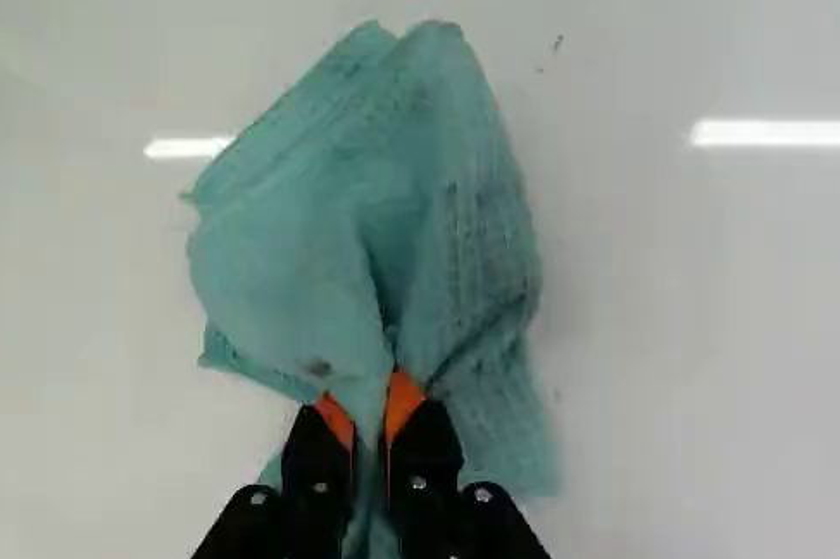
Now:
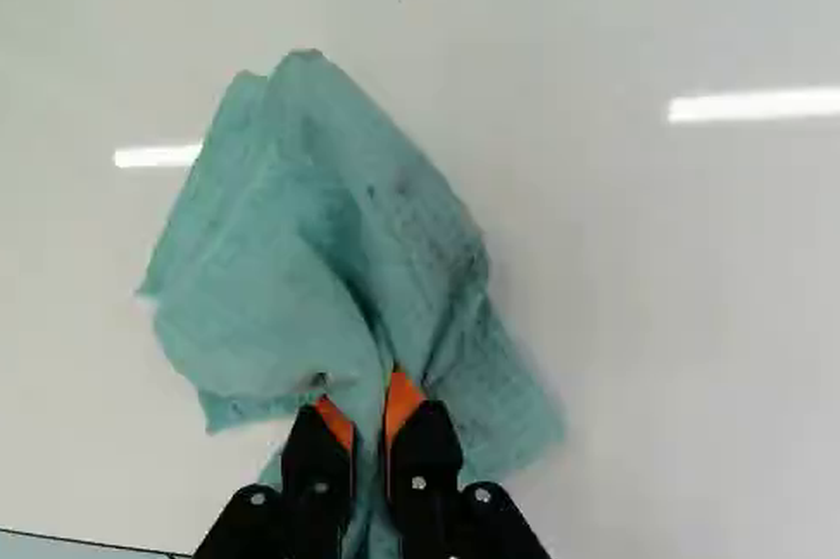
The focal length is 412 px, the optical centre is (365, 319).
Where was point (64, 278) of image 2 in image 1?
[124, 337]
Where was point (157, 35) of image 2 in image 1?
[242, 79]
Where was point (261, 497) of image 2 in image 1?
on the gripper
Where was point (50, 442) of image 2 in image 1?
[100, 512]
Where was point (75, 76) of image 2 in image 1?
[144, 116]
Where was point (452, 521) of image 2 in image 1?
on the gripper
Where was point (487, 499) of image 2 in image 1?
on the gripper
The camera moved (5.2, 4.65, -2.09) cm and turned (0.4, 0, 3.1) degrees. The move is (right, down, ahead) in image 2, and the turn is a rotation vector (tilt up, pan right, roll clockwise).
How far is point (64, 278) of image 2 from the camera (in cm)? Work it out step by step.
Match in image 1: (124, 337)
Lens distortion: small
Without the rotation = (124, 337) rotated by (-0.4, 0, -3.1) degrees = (125, 353)
Parallax in y = 353 - 278 = 75 px
Pixels from centre = 353 - 319 = 34 px
Depth = (focal length × move down - pixels from centre × move ahead) / parallax = (412 × 4.65 - 34 × (-2.09)) / 75 = (1915.8 - (-71.06)) / 75 = 1986.86 / 75 = 26.5 cm
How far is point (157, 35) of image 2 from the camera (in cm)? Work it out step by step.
Match in image 1: (242, 79)
Lens distortion: small
Without the rotation = (242, 79) rotated by (-0.4, 0, -3.1) degrees = (230, 90)
Parallax in x = 230 - 157 = 73 px
Pixels from centre = 230 - 365 = -135 px
Depth = (focal length × move right - pixels from centre × move ahead) / parallax = (412 × 5.2 - (-135) × (-2.09)) / 73 = (2142.4 - 282.15) / 73 = 1860.25 / 73 = 25.5 cm
